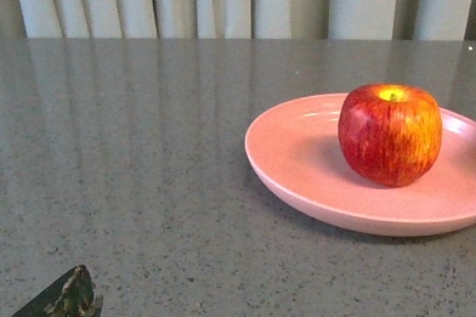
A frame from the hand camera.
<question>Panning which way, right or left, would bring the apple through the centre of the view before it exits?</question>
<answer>Right.</answer>
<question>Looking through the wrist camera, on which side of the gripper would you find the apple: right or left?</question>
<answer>Right.</answer>
